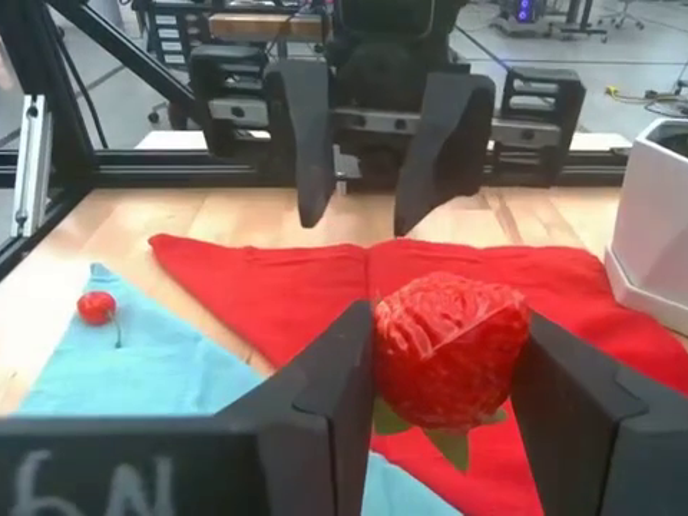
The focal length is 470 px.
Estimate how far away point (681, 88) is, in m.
3.769
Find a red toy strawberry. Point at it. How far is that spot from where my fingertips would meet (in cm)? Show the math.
Where the fingertips would meet: at (440, 333), depth: about 10.9 cm
Red toy strawberry: at (447, 344), depth: about 8.7 cm
Ahead = object depth - fingertip depth = 8.7 - 10.9 = -2.2 cm
Right of the fingertips: about -0.1 cm
Down from the fingertips: about -0.2 cm
Distance = sqrt(ahead^2 + right^2 + down^2) = sqrt((-2.2)^2 + (-0.1)^2 + (-0.2)^2) = 2.2 cm
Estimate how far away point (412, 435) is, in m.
0.287
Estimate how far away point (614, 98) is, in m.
3.795
